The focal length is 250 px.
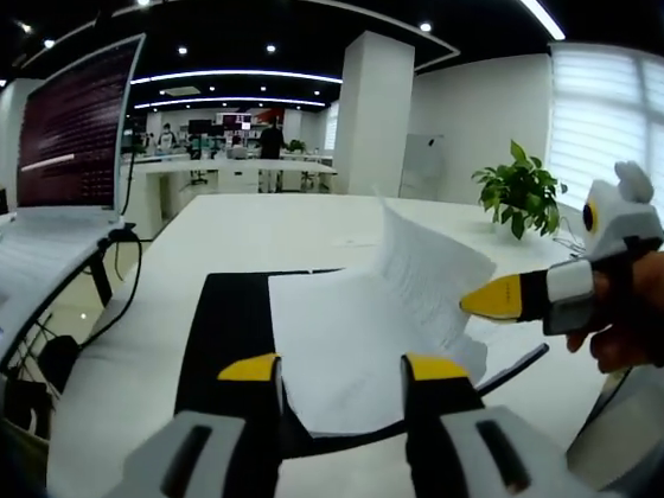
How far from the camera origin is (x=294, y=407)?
7.72 inches

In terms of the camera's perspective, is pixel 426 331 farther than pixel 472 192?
No

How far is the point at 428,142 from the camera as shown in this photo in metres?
3.101

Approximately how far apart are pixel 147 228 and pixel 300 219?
2.127m

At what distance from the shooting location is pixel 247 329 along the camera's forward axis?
29.0 cm

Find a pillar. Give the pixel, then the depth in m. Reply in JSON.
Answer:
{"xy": [369, 114], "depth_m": 2.586}

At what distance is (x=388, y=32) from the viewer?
7.496ft

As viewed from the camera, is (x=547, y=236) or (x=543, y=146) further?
(x=543, y=146)

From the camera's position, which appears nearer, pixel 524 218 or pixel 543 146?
pixel 524 218

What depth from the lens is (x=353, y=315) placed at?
33.1cm

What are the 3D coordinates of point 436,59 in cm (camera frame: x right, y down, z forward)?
(155.3, -285.0, 271.2)

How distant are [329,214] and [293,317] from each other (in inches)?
21.44

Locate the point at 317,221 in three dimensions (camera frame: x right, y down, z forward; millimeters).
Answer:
(-44, -82, 736)

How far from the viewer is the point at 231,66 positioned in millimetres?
3625

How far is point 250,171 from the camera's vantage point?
216.4cm

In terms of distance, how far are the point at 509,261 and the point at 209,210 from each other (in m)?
0.946

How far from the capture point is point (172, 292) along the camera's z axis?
13.14 inches

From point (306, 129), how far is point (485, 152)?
503.7 cm
